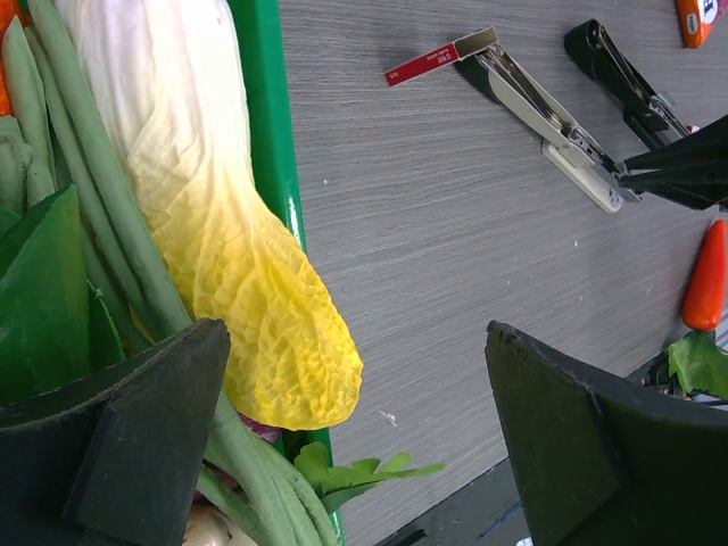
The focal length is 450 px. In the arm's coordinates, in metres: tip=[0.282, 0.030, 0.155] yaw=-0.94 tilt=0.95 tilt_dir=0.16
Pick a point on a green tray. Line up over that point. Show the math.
Green tray: at (256, 17)
Going straight down, the gripper lands at: (302, 314)
Gap right in the picture ≈ -0.004 m
Gap up in the picture ≈ 0.133 m
Picture right, in the arm's axes = (cos(yaw), sin(yaw)) = (cos(-0.94), sin(-0.94)) = (0.590, -0.808)
Picture up, in the arm's axes = (-sin(yaw), cos(yaw)) = (0.808, 0.590)
Move = gap right · picture right + gap up · picture up = -0.004 · (0.590, -0.808) + 0.133 · (0.808, 0.590) = (0.105, 0.082) m
New position = tip + move = (0.282, 0.030) + (0.105, 0.082) = (0.387, 0.112) m
Length of the move = √(0.105² + 0.082²) = 0.133 m
Lined up before the move (within 0.02 m)? 0.133 ≥ 0.02, so no
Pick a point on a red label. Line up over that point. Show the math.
Red label: at (444, 56)
Going straight down, the gripper lands at: (302, 314)
Gap right in the picture ≈ 0.115 m
Gap up in the picture ≈ 0.144 m
Picture right, in the arm's axes = (cos(yaw), sin(yaw)) = (cos(-0.94), sin(-0.94)) = (0.590, -0.808)
Picture up, in the arm's axes = (-sin(yaw), cos(yaw)) = (0.808, 0.590)
Move = gap right · picture right + gap up · picture up = 0.115 · (0.590, -0.808) + 0.144 · (0.808, 0.590) = (0.184, -0.008) m
New position = tip + move = (0.282, 0.030) + (0.184, -0.008) = (0.466, 0.022) m
Length of the move = √(0.184² + (-0.008)²) = 0.184 m
Lined up before the move (within 0.02 m)? 0.184 ≥ 0.02, so no
